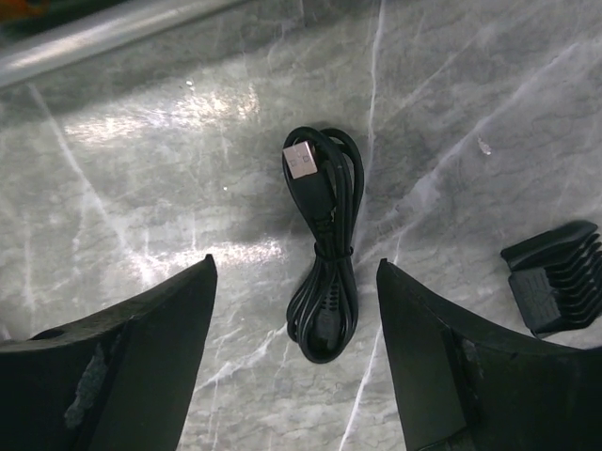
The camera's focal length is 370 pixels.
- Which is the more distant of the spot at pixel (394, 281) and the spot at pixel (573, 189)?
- the spot at pixel (573, 189)
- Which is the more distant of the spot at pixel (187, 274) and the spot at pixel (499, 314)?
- the spot at pixel (499, 314)
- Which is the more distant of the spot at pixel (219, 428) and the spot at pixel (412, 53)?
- the spot at pixel (219, 428)
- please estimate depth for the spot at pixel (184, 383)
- 11.2 centimeters
